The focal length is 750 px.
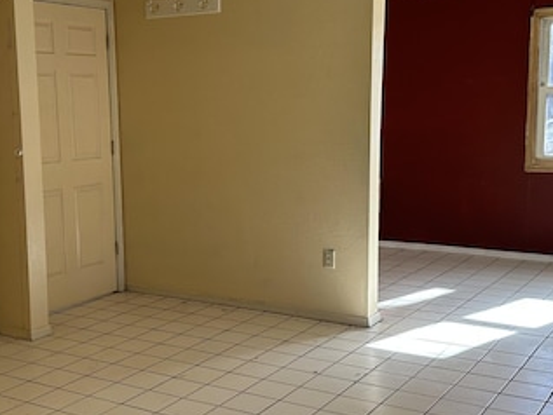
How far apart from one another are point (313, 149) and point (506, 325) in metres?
1.60

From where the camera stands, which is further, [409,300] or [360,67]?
[409,300]

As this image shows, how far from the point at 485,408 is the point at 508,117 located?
3.70 metres

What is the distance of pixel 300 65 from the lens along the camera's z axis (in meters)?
4.64

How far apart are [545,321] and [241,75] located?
7.99ft

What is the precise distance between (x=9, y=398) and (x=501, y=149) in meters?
4.71

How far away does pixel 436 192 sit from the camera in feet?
22.9

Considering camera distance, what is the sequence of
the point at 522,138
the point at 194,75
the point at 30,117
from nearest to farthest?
the point at 30,117 → the point at 194,75 → the point at 522,138

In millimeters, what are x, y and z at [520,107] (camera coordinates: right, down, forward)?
(2023, -834, 6497)

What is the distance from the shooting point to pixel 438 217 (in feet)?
23.0

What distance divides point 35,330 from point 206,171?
5.07 ft

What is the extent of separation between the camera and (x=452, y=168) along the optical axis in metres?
6.86

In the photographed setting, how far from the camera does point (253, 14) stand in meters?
4.75

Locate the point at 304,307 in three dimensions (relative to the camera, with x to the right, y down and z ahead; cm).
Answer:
(17, 64, 481)

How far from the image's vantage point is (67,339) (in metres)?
4.37

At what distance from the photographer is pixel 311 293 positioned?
4.77 meters

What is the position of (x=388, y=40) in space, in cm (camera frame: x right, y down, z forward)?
(102, -153, 708)

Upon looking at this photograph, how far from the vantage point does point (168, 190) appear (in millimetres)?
5234

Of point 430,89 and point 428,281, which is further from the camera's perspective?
point 430,89

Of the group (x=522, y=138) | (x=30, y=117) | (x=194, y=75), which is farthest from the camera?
(x=522, y=138)

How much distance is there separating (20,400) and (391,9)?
499 cm

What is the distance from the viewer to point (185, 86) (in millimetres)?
5061

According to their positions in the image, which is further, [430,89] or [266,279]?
[430,89]
